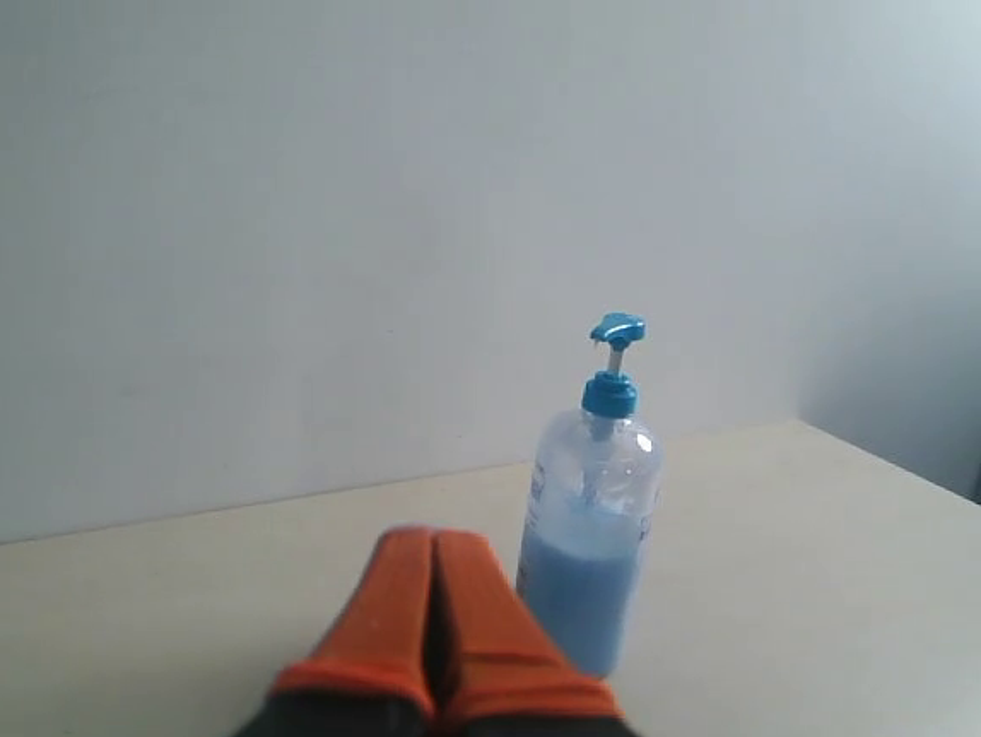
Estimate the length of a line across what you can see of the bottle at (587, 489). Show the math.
True span ≈ 8.4 cm
Endpoints: (531, 477), (653, 504)
Span in the image = sqrt((653 - 531)^2 + (504 - 477)^2) = 125 px
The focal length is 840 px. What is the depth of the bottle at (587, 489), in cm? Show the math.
Depth = focal length * true span / span in the image = 840 * 8.4 / 125 = 56.4 cm
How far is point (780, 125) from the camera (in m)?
0.898
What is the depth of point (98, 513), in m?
0.712
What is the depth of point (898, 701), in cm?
60.6
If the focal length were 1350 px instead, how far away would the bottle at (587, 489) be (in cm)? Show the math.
Depth = focal length * true span / span in the image = 1350 * 8.4 / 125 = 90.7 cm
